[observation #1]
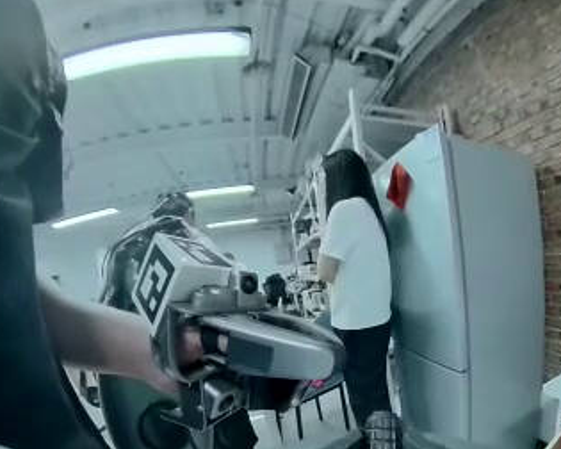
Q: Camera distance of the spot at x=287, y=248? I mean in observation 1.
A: 4.72 meters.
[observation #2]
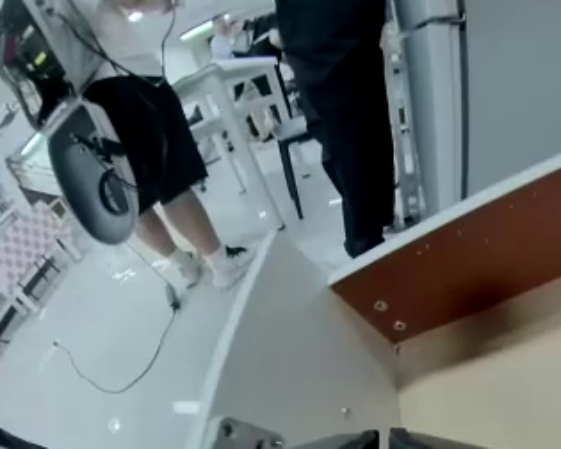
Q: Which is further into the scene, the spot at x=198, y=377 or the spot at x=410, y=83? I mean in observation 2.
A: The spot at x=198, y=377.
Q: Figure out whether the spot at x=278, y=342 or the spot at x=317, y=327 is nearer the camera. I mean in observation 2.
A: The spot at x=278, y=342.
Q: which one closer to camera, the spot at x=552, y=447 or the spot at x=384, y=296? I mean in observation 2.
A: The spot at x=552, y=447.
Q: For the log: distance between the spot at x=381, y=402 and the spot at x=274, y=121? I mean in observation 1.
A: 3.10 meters.
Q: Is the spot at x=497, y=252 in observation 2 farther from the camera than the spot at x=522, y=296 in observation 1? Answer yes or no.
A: No.
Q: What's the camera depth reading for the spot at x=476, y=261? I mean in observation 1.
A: 0.72 meters.
